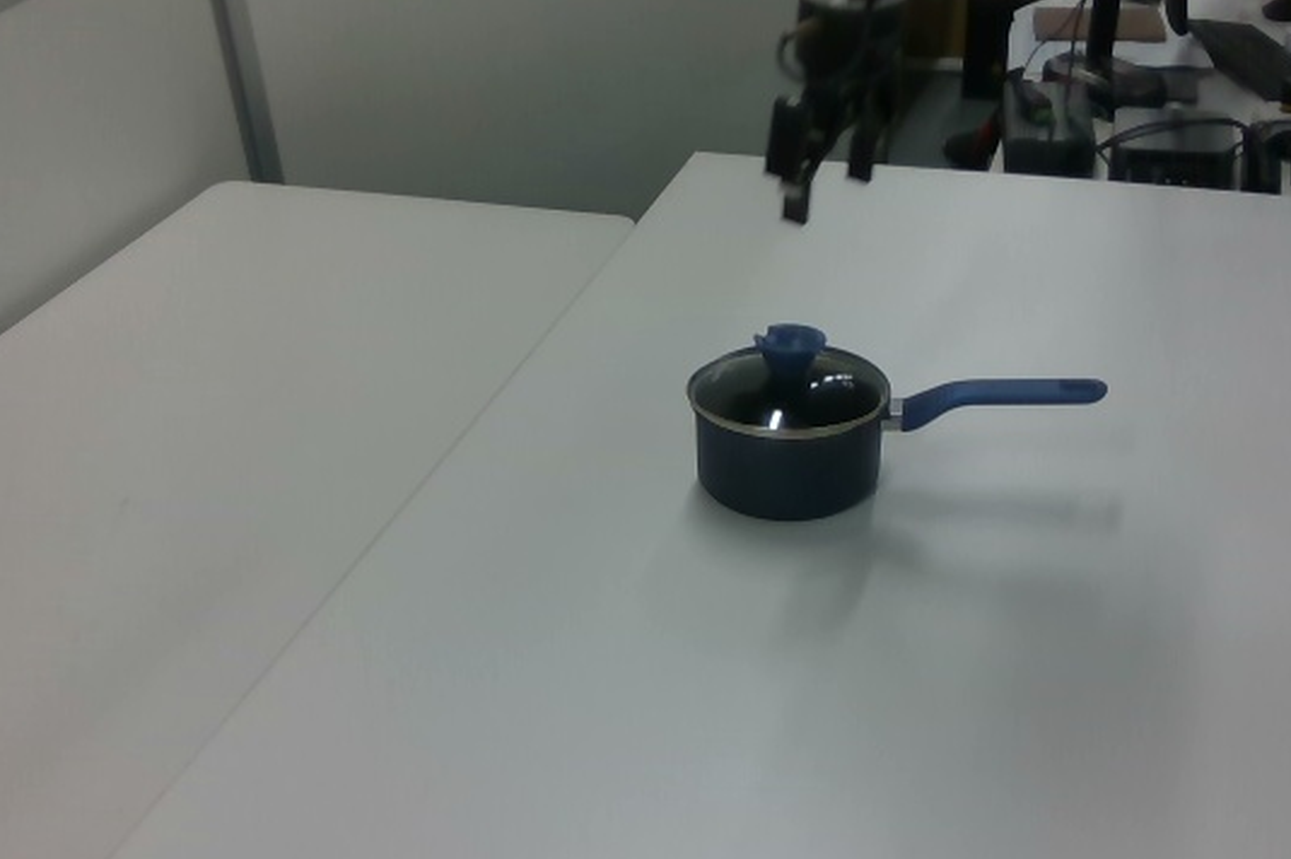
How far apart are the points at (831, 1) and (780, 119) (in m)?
0.087
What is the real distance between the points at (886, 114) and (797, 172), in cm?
12.9
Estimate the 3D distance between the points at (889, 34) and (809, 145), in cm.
9.6
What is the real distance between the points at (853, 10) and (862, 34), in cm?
2.4
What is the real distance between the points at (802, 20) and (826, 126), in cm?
8.0
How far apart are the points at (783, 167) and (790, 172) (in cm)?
0.9
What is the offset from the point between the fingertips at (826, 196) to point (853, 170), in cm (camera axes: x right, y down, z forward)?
2.5, -2.7, 2.3
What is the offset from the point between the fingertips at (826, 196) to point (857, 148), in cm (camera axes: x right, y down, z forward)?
2.7, -4.1, 0.9
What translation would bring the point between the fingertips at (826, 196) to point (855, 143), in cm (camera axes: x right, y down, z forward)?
2.4, -4.5, 0.8
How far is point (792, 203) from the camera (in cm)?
112.8
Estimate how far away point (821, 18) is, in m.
1.056
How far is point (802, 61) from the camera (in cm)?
108.2
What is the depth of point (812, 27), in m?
1.060
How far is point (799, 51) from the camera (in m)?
1.081
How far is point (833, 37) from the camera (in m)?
1.053
